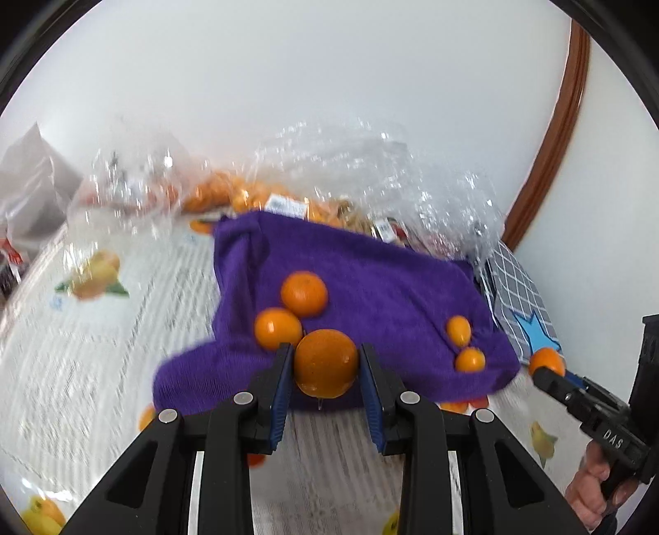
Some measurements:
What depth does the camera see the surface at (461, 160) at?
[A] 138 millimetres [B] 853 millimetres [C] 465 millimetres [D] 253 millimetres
[C] 465 millimetres

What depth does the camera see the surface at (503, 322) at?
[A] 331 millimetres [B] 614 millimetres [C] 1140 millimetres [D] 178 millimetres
[A] 331 millimetres

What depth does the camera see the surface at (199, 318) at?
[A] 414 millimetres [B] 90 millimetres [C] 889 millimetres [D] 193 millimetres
[D] 193 millimetres

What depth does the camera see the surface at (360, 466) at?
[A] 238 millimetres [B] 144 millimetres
[B] 144 millimetres

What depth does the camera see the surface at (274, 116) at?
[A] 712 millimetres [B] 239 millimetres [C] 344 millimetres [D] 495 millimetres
[C] 344 millimetres

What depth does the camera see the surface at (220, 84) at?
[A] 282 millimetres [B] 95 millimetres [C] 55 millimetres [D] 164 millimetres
[A] 282 millimetres

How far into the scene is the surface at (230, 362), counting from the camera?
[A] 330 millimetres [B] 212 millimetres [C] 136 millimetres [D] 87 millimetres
[C] 136 millimetres

